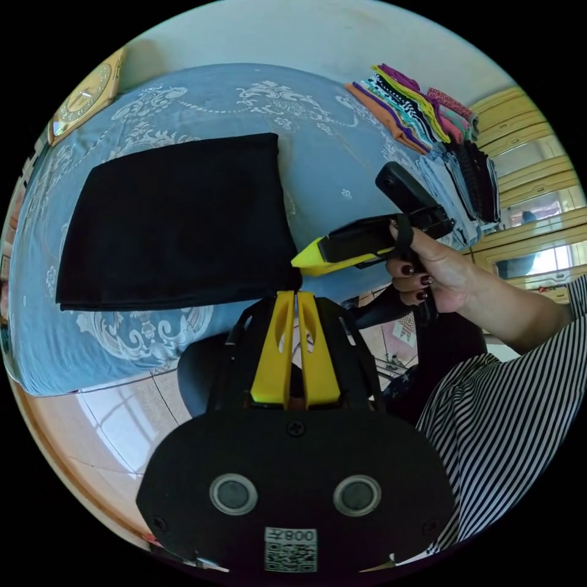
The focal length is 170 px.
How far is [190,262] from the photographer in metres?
0.34

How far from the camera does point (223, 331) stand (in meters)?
0.39

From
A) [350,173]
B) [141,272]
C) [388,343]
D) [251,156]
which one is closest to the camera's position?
[141,272]

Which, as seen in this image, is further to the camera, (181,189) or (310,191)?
(310,191)

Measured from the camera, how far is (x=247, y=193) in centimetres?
40.2

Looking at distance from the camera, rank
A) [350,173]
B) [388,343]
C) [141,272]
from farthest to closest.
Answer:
[388,343], [350,173], [141,272]

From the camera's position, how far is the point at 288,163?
1.553ft

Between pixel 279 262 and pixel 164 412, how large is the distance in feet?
5.68

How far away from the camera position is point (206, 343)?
0.35 metres

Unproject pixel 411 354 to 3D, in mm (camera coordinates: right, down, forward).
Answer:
(1708, 818, 2131)

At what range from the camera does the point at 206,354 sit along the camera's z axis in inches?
12.65

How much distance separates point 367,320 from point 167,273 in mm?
1307

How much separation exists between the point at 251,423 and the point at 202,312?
0.36 metres

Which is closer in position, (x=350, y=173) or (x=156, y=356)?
(x=156, y=356)

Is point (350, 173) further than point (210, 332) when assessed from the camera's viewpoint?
Yes

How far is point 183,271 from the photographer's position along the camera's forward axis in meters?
0.33

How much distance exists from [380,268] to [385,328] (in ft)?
5.46

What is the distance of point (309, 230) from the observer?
47.8 centimetres

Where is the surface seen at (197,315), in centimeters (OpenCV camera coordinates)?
(-22.0, 3.7, 35.3)

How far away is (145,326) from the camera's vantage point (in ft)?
1.01

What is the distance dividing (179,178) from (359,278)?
0.63 metres

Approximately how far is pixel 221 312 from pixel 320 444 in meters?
0.38

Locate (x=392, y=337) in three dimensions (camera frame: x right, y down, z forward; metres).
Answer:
(1.264, 0.489, 2.001)
